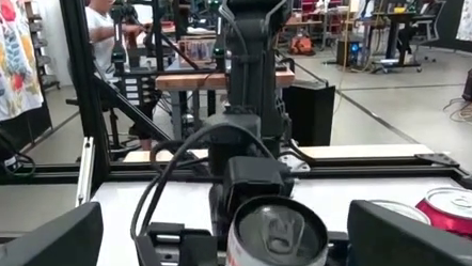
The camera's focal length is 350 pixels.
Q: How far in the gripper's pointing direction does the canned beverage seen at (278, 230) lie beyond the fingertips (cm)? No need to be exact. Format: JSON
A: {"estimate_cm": 8}
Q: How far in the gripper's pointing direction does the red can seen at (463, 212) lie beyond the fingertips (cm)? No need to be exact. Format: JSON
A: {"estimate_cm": 16}
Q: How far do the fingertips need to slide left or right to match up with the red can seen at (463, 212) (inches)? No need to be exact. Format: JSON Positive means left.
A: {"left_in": -8}
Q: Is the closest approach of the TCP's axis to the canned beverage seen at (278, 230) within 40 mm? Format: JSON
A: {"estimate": false}
